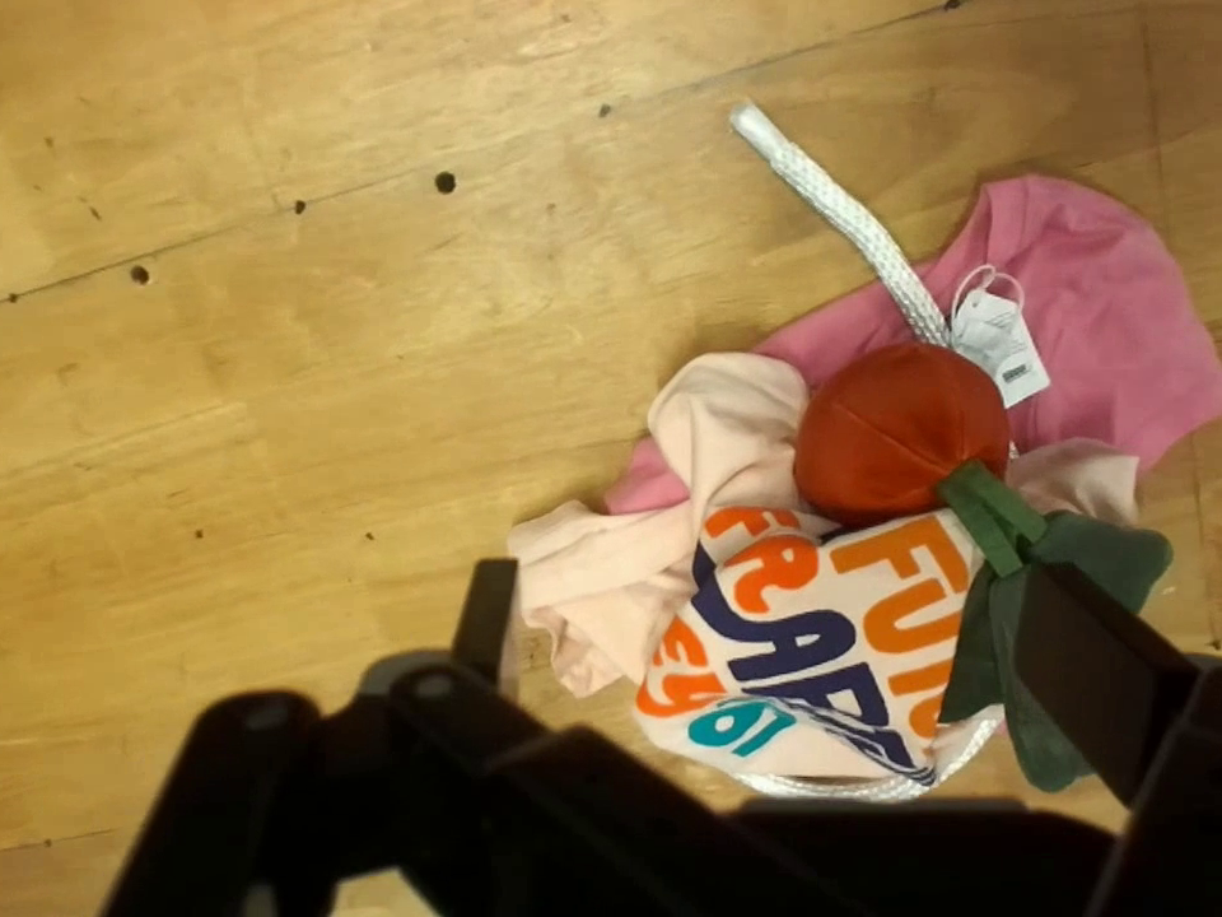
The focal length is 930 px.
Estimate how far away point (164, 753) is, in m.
0.54
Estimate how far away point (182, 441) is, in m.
0.48
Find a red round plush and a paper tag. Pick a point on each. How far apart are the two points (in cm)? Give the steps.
Red round plush: pixel (906, 412), depth ≈ 34.2 cm
Paper tag: pixel (992, 339), depth ≈ 39.2 cm
Offset across the image ≈ 6.2 cm
Depth offset = 39.2 - 34.2 = 5.0 cm
Total distance = √(offset across the image² + depth offset²) = √(6.2² + 5.0²) = 8.0 cm
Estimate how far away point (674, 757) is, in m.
0.50
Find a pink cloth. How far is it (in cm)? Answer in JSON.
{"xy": [1138, 390], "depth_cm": 39.9}
